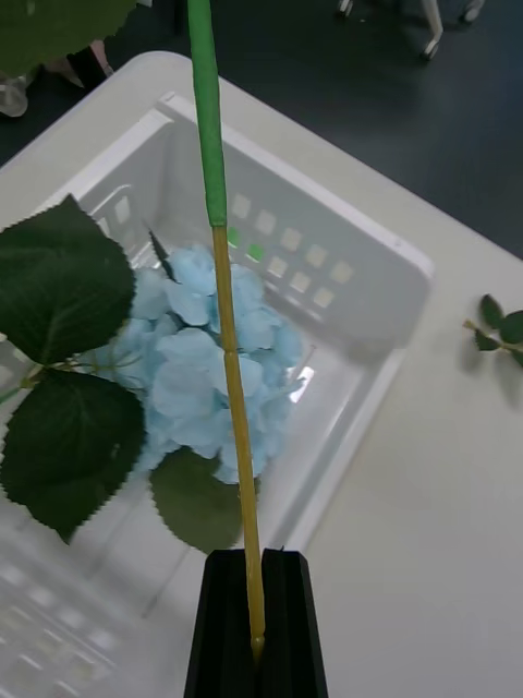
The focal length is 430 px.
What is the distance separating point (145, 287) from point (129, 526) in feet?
0.581

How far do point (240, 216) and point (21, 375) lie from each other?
0.713 ft

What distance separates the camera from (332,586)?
13.31 inches

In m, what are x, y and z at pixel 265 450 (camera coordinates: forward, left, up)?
(0.292, -0.004, -0.069)

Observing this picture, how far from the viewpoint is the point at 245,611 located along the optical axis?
3.46 inches

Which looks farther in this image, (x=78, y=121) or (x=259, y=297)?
(x=78, y=121)

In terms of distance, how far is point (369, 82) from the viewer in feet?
5.591

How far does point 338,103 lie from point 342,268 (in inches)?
61.83

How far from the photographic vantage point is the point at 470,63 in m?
1.880

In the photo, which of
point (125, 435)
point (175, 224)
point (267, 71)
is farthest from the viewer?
point (267, 71)

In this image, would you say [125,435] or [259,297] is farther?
[259,297]

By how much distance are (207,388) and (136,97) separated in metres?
0.390

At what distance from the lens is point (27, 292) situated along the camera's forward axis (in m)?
0.236

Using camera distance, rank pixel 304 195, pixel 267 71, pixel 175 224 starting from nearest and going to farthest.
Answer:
pixel 304 195 < pixel 175 224 < pixel 267 71

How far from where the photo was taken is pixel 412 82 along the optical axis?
1758 mm

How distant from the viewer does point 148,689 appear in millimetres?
282

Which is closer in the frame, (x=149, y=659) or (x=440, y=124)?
(x=149, y=659)

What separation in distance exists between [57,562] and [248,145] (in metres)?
0.332

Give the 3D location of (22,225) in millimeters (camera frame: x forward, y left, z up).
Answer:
(247, 138, 72)

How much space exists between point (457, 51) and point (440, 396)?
84.13 inches

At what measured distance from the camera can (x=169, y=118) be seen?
1.055 feet

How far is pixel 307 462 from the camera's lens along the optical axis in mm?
358

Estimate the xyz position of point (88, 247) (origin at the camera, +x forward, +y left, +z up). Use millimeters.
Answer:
(251, 101, 60)
